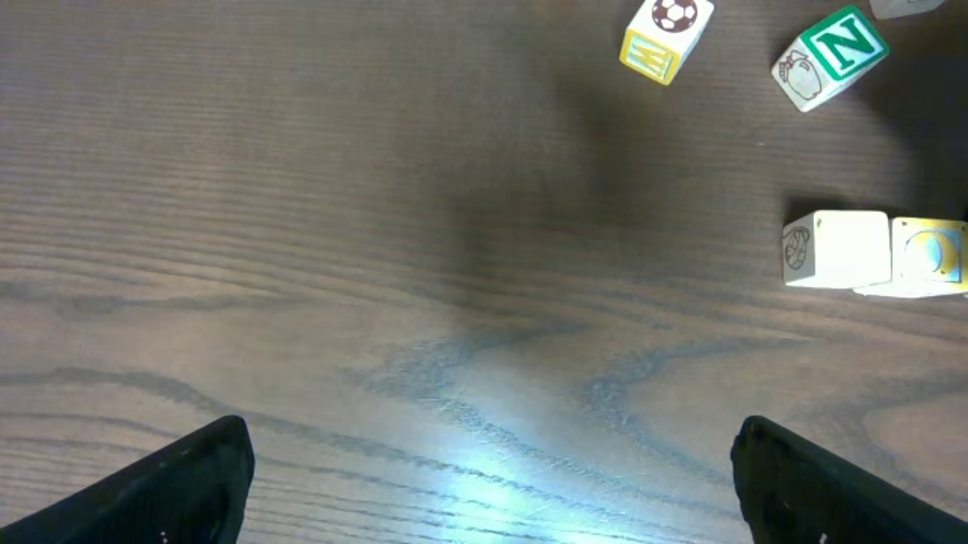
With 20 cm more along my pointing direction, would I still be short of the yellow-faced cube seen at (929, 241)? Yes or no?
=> No
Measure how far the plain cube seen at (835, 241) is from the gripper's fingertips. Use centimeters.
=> 19 cm
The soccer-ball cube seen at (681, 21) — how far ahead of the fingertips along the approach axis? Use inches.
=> 7 in
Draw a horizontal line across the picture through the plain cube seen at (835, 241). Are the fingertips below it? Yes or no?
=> Yes
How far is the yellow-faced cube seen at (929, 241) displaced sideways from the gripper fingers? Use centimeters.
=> Right by 19 cm
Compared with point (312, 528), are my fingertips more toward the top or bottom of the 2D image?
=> Top
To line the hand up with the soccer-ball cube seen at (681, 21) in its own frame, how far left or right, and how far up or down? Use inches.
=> Right by 4 in, up by 3 in
